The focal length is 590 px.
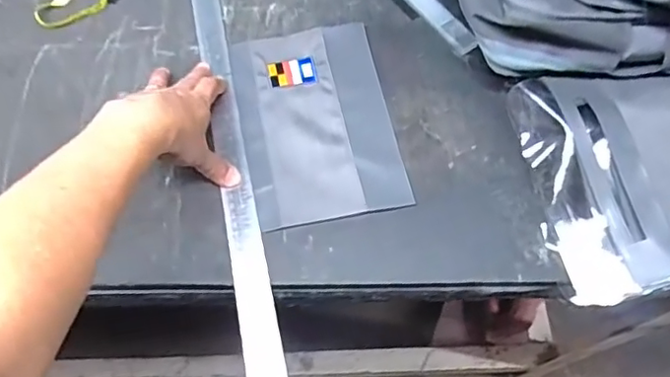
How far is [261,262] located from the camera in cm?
53.1

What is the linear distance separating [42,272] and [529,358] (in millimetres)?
1135

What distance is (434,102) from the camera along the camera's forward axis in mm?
618

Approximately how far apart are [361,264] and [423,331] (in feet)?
2.660

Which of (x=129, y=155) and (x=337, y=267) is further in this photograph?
(x=337, y=267)

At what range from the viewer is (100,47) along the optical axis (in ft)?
2.094

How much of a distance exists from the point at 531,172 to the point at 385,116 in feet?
0.511

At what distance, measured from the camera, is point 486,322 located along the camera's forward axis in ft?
4.518

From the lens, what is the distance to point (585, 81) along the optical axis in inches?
22.00

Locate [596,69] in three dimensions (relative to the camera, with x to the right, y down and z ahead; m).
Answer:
(0.246, -0.112, 0.552)

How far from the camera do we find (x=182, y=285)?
0.530 meters

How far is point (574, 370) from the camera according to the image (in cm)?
134.9

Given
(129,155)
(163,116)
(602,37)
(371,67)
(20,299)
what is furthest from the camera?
(371,67)

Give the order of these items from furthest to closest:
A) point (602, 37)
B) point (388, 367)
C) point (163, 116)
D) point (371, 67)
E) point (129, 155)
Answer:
point (388, 367) > point (371, 67) > point (602, 37) > point (163, 116) > point (129, 155)

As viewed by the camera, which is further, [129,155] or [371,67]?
[371,67]

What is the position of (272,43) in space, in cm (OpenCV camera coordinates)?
(-6.9, -15.8, 64.4)

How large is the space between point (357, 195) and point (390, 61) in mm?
170

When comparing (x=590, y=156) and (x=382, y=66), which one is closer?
(x=590, y=156)

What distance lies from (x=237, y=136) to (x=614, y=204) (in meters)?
0.362

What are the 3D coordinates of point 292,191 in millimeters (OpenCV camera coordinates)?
(-41, 3, 564)

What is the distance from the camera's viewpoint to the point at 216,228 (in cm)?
54.4

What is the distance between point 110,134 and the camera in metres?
0.397

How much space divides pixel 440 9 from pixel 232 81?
24.9cm
